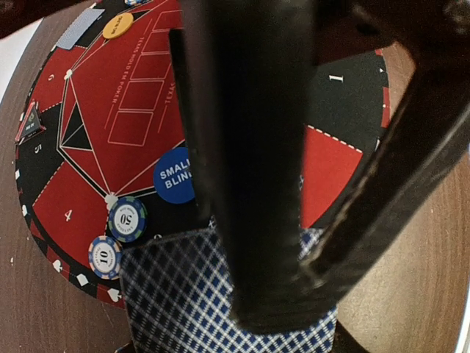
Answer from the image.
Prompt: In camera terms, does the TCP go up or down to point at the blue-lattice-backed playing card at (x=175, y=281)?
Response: It has to go up to point at the blue-lattice-backed playing card at (x=175, y=281).

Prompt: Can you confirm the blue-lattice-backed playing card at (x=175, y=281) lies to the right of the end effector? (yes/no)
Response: no

